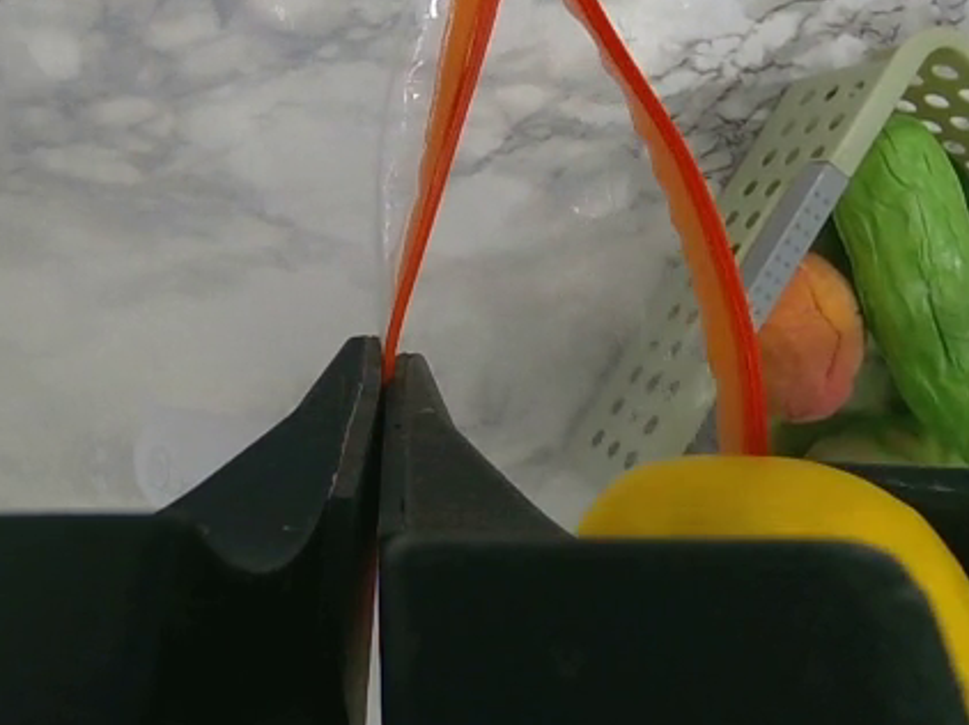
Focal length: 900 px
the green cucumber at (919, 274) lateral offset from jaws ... Right: 18.4 centimeters.
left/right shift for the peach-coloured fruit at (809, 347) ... Right: 14.9 centimeters.
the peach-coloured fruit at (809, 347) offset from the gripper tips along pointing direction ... 10.4 centimeters.
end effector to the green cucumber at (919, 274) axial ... 11.8 centimeters.
